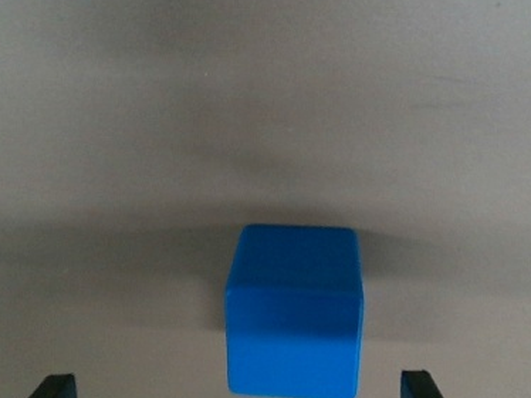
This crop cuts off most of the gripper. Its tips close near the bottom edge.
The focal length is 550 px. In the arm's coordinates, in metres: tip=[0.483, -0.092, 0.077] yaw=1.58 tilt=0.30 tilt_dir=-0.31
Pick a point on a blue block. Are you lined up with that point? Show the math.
Blue block: pixel (293, 290)
Where the gripper would land: (254, 306)
Gap right in the picture ~ 0.014 m
Gap up in the picture ~ 0.006 m
Picture right, in the arm's axes = (cos(yaw), sin(yaw)) = (cos(1.58), sin(1.58)) = (-0.009, 1.000)
Picture up, in the arm's axes = (-sin(yaw), cos(yaw)) = (-1.000, -0.009)
Move = gap right * picture right + gap up * picture up = 0.014 * (-0.009, 1.000) + 0.006 * (-1.000, -0.009) = (-0.006, 0.014) m
New position = tip + move = (0.483, -0.092) + (-0.006, 0.014) = (0.477, -0.078) m
Distance to move = sqrt((-0.006)**2 + 0.014**2) = 0.015 m
Lined up (within 0.02 m)? 0.015 < 0.02, so yes
